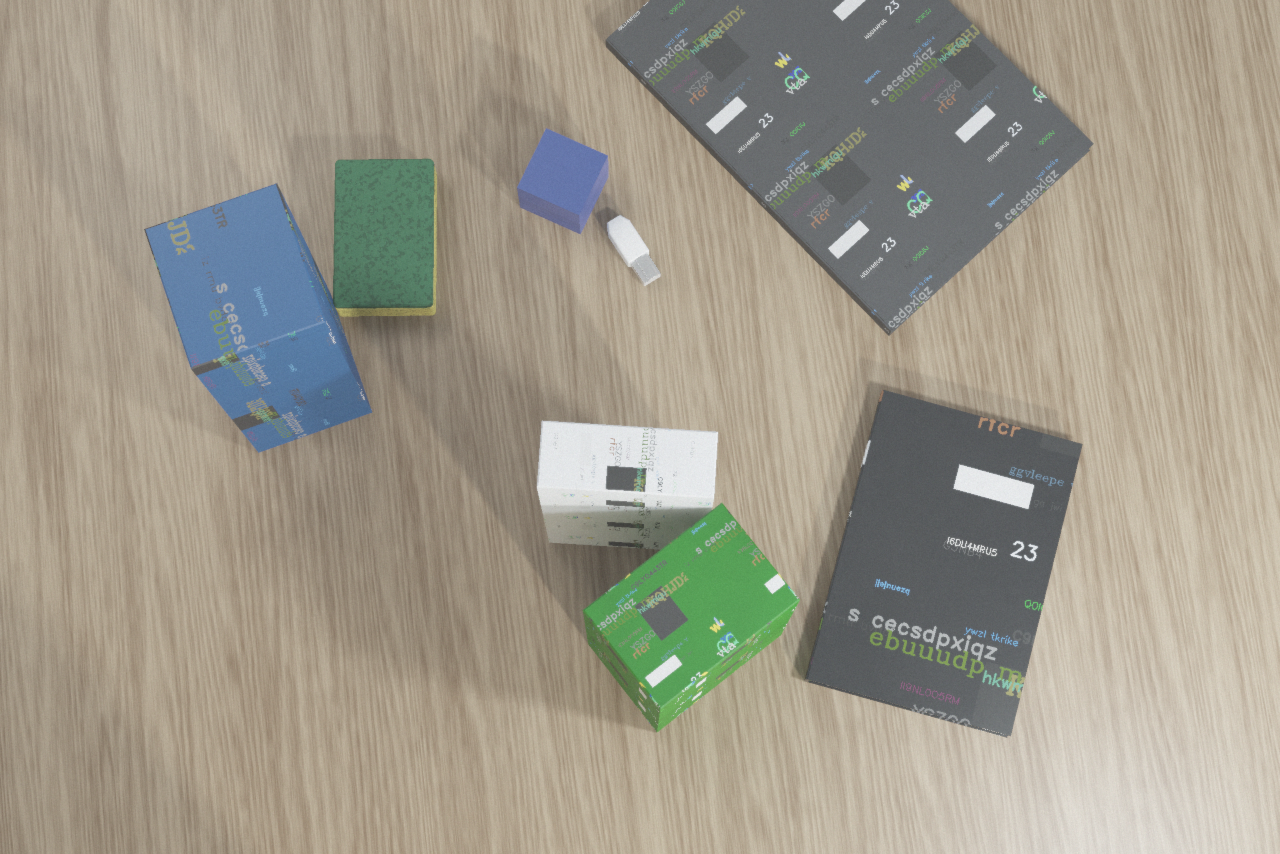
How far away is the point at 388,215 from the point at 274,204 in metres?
0.203

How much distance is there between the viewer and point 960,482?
136.8 cm

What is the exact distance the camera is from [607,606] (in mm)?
1208

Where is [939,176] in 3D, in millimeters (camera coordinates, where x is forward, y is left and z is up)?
(1406, -178, 149)

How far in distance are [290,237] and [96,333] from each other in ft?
0.861

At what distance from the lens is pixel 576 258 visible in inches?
55.47

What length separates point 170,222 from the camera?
3.891 ft

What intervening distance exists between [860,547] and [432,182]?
329 millimetres

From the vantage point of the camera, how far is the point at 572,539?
1357 millimetres

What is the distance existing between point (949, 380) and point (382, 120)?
373mm

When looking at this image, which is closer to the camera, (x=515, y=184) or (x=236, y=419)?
(x=236, y=419)

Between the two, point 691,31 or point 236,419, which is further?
point 691,31

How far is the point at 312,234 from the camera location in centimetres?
141.1

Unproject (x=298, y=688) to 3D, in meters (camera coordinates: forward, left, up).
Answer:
(1.357, 0.196, -0.150)

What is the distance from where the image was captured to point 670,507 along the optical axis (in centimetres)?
122.9

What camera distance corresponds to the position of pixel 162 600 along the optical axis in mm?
1367

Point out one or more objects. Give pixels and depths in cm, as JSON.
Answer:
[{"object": "book", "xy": [859, 129], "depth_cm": 141.2}, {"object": "box", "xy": [689, 617], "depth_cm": 120.7}]
